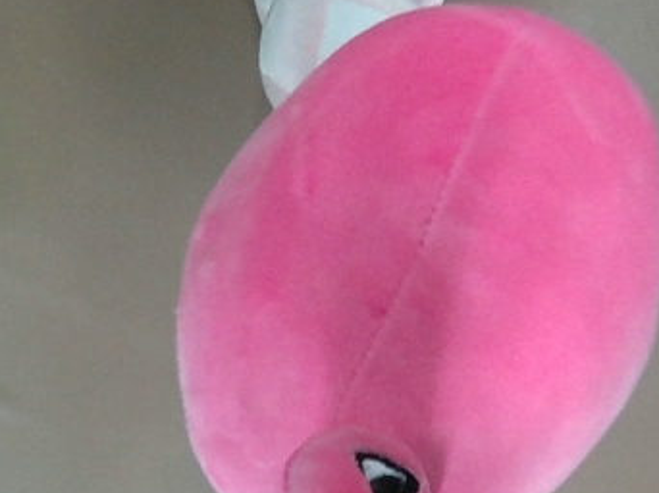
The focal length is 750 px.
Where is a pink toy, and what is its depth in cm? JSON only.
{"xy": [426, 266], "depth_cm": 17.5}
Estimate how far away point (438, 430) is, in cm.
16.7
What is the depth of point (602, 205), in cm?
18.7
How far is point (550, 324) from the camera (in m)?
0.18
